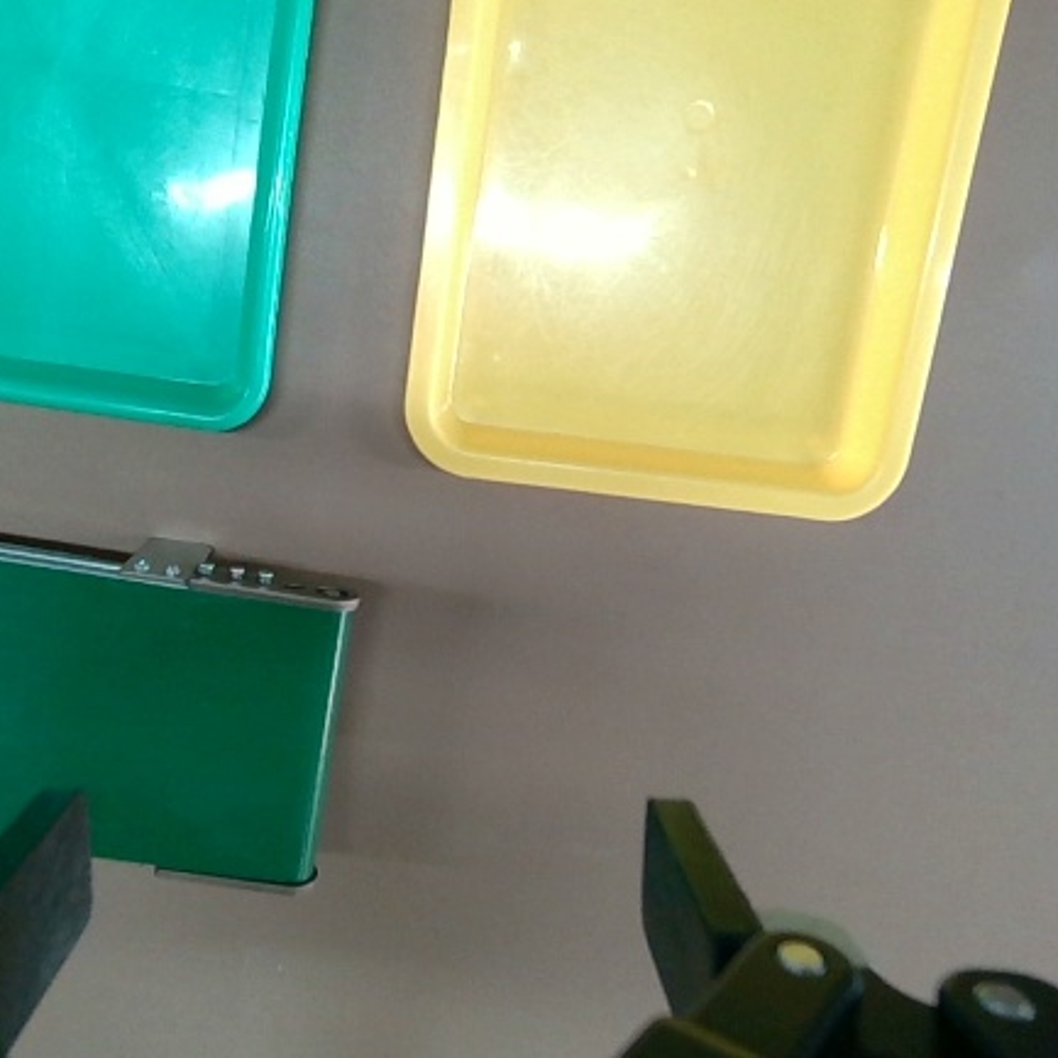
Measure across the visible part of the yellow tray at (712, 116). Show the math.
True size ≈ 26.2 cm
Opposite edges: (438, 144), (964, 207)
Apparent size = sqrt((964 - 438)^2 + (207 - 144)^2) = 530 px
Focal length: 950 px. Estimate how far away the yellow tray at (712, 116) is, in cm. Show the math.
Depth = focal length * true size / apparent size = 950 * 26.2 / 530 = 47.0 cm
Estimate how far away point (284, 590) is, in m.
0.458
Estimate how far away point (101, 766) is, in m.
0.470
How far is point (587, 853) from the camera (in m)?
0.562
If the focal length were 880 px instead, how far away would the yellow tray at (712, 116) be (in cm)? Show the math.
Depth = focal length * true size / apparent size = 880 * 26.2 / 530 = 43.5 cm
